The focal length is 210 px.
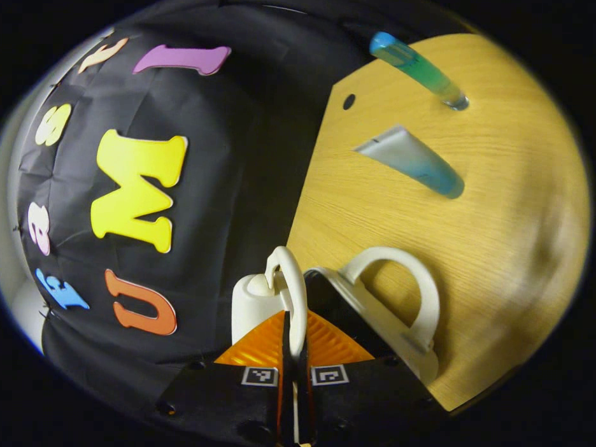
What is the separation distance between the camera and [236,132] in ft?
1.44

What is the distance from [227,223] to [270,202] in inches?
5.08

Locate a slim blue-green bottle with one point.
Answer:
(418, 69)

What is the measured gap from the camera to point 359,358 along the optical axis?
74mm

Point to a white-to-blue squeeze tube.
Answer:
(412, 162)

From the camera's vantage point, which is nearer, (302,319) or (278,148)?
(302,319)

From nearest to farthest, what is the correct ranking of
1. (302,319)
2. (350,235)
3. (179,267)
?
1. (302,319)
2. (350,235)
3. (179,267)

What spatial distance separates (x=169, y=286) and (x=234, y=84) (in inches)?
26.90

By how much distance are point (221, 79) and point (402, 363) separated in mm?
642

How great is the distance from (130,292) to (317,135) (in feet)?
2.70

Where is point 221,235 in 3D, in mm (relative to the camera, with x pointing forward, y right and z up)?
(498, -200, -35)

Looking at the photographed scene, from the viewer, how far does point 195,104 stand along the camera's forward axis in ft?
1.25

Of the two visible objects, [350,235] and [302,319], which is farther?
[350,235]

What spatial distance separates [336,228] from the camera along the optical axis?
364 millimetres

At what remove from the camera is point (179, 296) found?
1.684 feet

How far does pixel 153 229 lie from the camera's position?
445 millimetres

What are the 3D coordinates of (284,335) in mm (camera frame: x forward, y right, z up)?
(98, -7, -72)

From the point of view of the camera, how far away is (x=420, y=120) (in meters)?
0.21

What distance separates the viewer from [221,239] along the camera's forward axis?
1.645ft

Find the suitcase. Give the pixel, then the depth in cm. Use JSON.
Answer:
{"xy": [272, 298], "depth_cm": 14.5}
